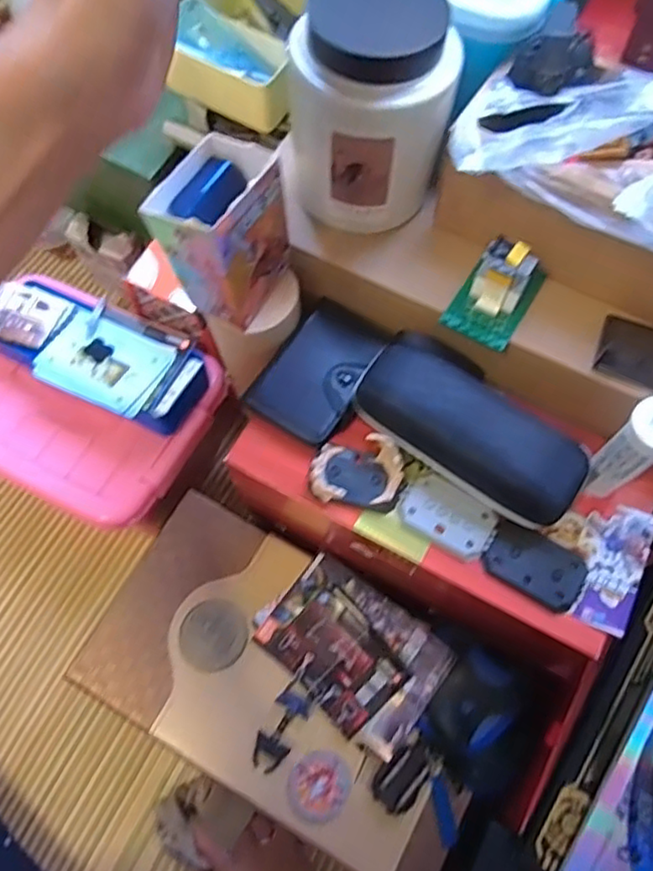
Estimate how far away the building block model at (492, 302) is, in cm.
42.3
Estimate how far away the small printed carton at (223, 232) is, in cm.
42.7
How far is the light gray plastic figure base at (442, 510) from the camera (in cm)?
44.0
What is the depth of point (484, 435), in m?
0.410
